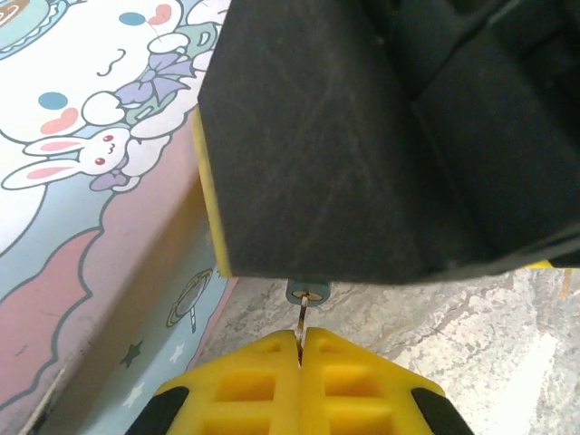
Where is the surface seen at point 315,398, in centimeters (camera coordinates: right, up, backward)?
(0.5, -3.1, -6.1)

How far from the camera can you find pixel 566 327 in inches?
5.16

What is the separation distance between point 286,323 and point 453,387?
0.205 feet

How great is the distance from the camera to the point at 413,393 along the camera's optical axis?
6.2 cm

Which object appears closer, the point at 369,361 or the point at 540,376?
the point at 369,361

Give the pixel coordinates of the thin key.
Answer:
(300, 319)

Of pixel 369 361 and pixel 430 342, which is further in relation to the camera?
pixel 430 342

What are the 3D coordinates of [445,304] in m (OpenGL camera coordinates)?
(0.061, -0.034, -0.136)

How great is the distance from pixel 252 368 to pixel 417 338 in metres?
0.082

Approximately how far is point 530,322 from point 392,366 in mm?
94

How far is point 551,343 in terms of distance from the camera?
12.9 centimetres

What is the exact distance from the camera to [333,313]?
13.6cm

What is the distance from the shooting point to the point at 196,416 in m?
0.056

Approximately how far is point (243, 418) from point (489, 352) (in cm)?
10.7

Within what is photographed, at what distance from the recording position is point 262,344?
0.081 m

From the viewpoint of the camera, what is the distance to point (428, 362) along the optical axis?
0.417 ft

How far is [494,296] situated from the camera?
5.39 inches
